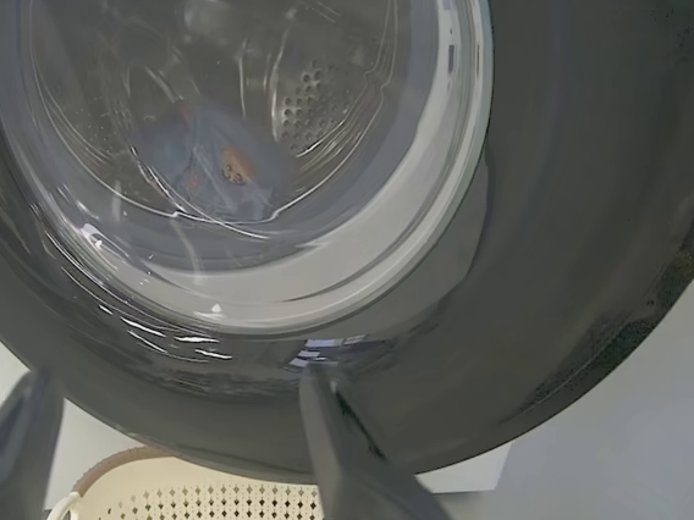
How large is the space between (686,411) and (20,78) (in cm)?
84.3

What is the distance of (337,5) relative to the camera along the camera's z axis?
1.386ft

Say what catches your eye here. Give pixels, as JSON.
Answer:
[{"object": "door glass", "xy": [220, 166]}]

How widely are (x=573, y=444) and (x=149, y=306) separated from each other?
0.55 m

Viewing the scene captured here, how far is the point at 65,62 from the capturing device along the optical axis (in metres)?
0.39

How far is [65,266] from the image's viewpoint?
419mm

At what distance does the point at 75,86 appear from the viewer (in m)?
0.40

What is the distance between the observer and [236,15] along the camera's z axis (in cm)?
41.6

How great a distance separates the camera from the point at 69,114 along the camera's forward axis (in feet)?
1.33

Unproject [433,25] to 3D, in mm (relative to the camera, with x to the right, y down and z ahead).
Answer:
(54, -155, 422)

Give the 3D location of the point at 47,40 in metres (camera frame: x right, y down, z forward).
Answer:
(-0.201, -0.151, 0.376)

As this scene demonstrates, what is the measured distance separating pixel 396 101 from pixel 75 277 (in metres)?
0.27

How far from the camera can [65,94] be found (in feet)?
1.31

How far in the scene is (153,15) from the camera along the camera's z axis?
402 mm
